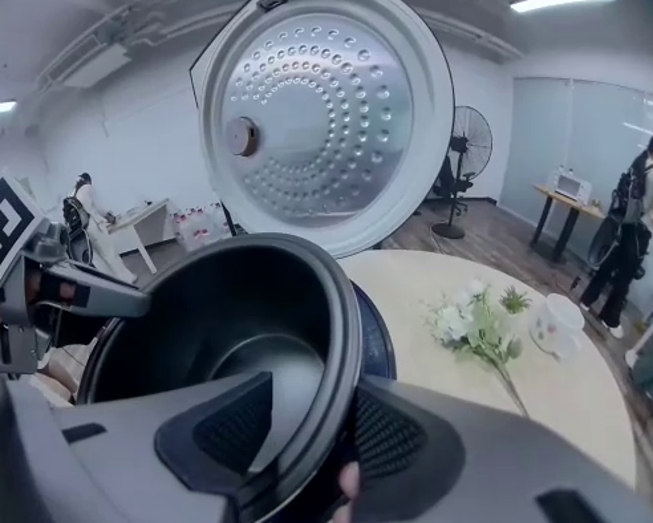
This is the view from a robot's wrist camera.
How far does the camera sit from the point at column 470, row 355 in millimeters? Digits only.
308
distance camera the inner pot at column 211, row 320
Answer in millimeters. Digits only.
169
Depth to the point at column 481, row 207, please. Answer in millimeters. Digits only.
2979
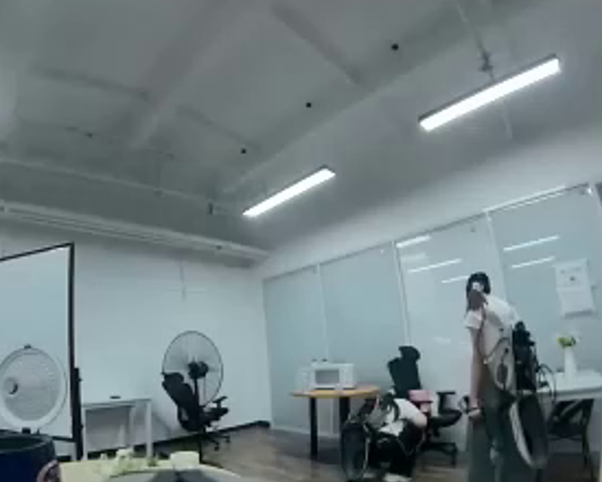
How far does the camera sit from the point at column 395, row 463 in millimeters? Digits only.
2566
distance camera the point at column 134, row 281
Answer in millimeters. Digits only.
3747
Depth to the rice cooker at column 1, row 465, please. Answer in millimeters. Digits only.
397
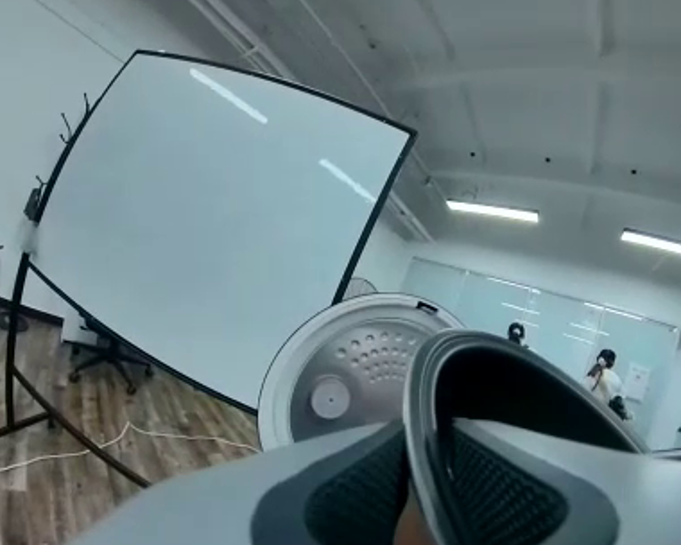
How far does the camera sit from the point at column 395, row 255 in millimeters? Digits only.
4559
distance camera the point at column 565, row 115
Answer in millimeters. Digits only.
1931
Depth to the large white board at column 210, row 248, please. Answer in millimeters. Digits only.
717
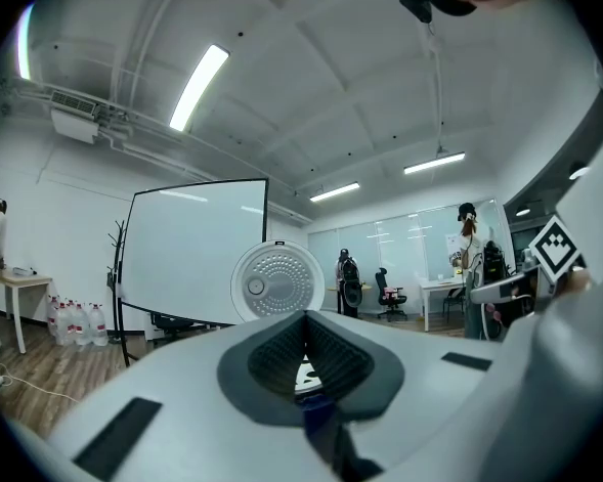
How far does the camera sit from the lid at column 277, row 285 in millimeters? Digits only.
429
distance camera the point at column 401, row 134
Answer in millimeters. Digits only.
2513
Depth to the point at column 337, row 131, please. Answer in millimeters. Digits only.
2627
